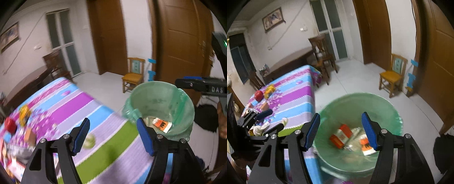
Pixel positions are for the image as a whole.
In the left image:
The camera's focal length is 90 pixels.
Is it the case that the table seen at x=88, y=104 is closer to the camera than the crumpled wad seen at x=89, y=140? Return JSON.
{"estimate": false}
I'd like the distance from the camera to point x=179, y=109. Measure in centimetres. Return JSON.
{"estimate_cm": 27}
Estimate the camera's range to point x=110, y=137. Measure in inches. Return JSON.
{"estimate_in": 7}
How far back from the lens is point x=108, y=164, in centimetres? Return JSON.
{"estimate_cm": 12}
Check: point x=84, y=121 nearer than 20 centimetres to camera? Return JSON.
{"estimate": true}
